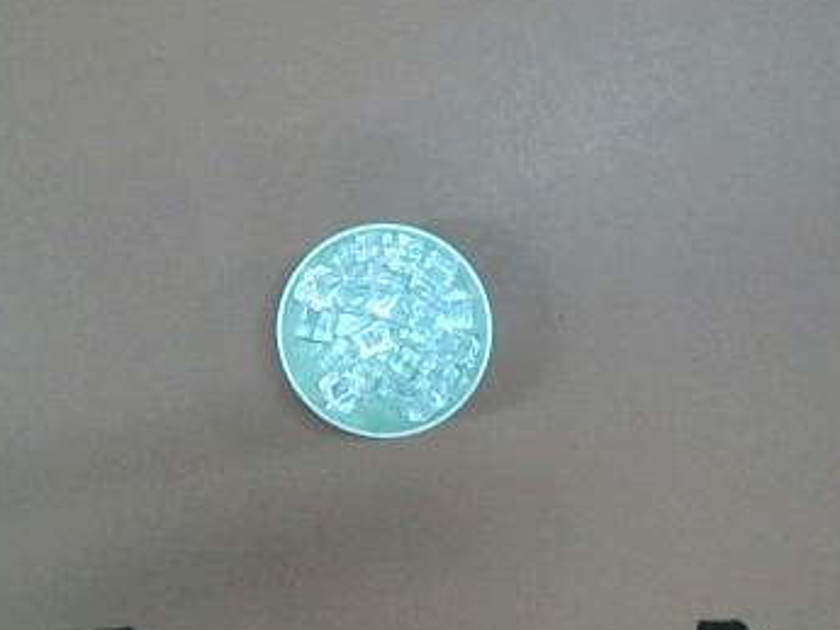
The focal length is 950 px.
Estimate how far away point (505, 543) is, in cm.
65.1
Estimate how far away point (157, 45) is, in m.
0.62
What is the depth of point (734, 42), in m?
0.63
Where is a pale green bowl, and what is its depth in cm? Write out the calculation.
Position in the image: (376, 417)
Edges: (276, 330), (490, 330)
Size in the image = 490 - 276 = 214 px
Actual size ≈ 13.5 cm
Distance from the camera = focal length * actual size / size in the image = 950 * 13.5 / 214 = 59.9 cm
